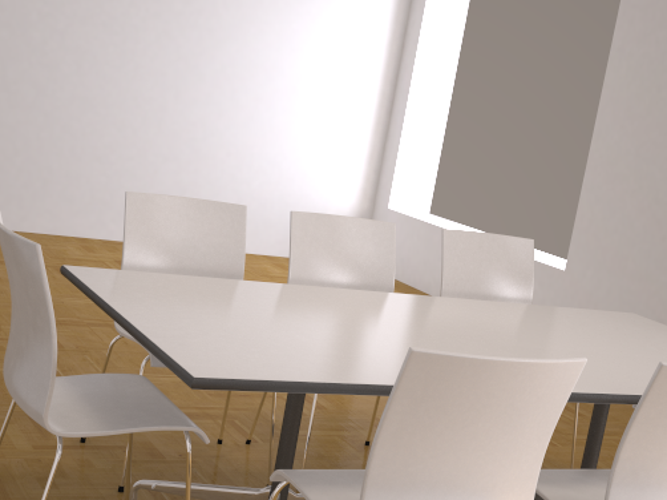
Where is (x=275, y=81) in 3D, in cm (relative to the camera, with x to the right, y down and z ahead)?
(-45, -130, 915)

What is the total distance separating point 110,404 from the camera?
3.20 metres

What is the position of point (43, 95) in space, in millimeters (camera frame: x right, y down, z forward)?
(-2055, -1096, 8377)

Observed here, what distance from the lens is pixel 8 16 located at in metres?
8.16

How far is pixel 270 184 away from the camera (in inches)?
367

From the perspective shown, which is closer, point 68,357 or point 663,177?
point 68,357

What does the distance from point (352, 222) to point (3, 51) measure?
4.41 meters

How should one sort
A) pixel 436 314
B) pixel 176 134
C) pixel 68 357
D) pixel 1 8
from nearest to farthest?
pixel 436 314 → pixel 68 357 → pixel 1 8 → pixel 176 134

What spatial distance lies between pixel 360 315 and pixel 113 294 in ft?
2.65

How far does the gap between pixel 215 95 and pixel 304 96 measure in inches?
29.4

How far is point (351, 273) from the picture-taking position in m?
4.66

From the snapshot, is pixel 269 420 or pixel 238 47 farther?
pixel 238 47

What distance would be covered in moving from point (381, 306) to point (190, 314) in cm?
87

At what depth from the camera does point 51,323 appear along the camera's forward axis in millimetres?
2880

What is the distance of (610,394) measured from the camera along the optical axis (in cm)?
329

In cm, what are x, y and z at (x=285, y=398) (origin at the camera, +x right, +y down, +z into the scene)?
(-22, 67, 536)

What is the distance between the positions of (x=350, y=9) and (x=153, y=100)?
1757 mm

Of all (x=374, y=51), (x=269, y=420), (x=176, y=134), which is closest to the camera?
(x=269, y=420)

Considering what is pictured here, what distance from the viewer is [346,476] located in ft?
9.67

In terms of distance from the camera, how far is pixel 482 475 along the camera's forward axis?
2660 mm

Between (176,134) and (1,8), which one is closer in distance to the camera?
(1,8)

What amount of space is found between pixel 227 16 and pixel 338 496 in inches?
258

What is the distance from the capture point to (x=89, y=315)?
6.29 metres
